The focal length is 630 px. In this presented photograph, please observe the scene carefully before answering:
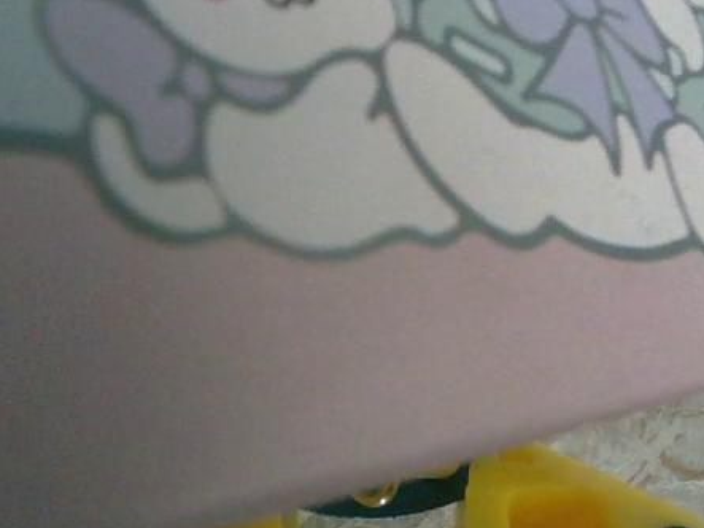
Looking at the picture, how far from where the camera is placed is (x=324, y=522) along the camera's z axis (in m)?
0.113

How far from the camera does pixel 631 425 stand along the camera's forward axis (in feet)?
0.538

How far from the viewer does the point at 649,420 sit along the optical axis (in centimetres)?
16.9

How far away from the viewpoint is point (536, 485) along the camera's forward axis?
0.072 m

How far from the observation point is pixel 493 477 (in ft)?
0.243

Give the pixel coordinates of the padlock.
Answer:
(379,495)

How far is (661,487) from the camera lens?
0.549 feet

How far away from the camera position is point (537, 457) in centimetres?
7.9

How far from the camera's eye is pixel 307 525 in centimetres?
11.1
